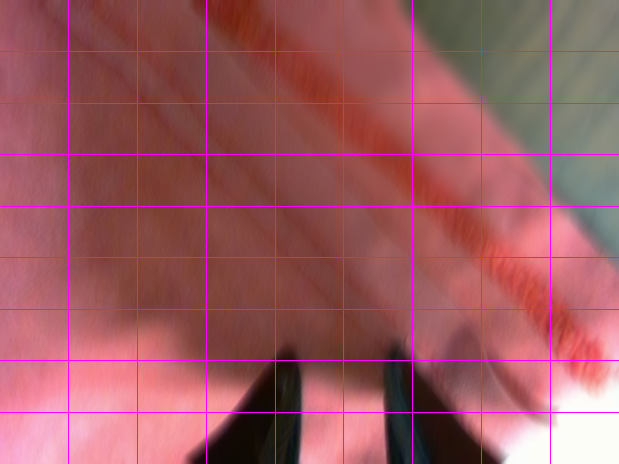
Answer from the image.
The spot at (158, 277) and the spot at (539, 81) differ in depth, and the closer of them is the spot at (539, 81).
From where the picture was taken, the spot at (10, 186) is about 3.8 inches away.
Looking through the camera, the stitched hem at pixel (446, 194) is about 3.4 inches away.
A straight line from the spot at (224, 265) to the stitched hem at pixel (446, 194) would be 2.0 inches long.
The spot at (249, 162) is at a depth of 3.5 inches.
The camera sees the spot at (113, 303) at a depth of 4.0 inches.
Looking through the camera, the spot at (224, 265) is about 3.8 inches away.
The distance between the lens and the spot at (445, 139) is 3.3 inches.
